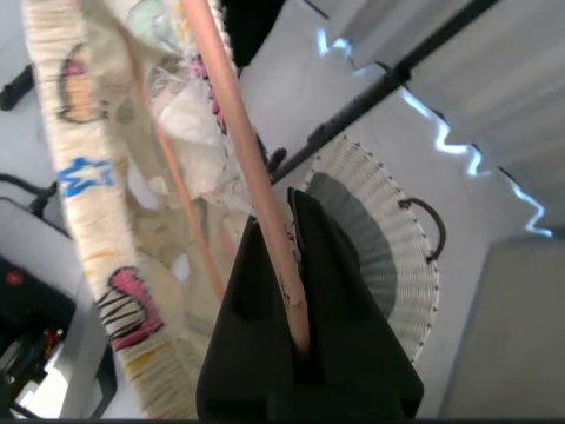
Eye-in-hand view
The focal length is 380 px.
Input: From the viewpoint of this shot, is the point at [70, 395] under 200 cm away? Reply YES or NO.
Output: YES
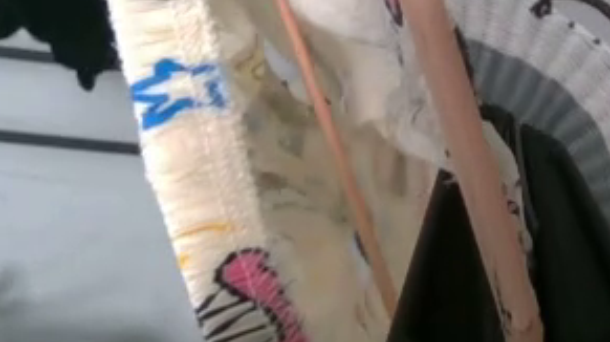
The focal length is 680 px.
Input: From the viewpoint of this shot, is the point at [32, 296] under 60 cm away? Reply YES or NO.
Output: NO
